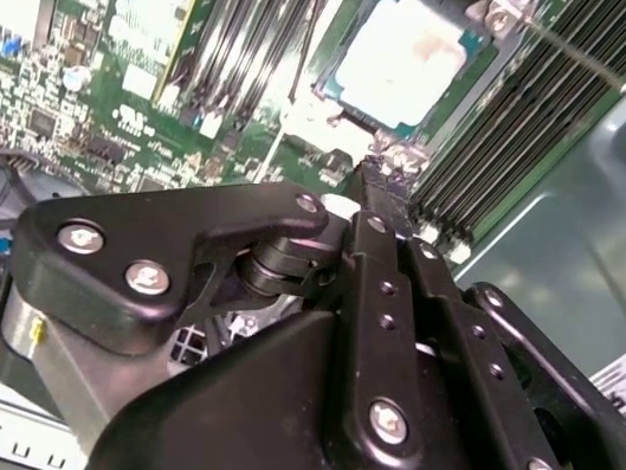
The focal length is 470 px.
<question>Where in the image can you see a thin lever?</question>
<answer>(586, 59)</answer>
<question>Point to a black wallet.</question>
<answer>no black wallet in this image</answer>
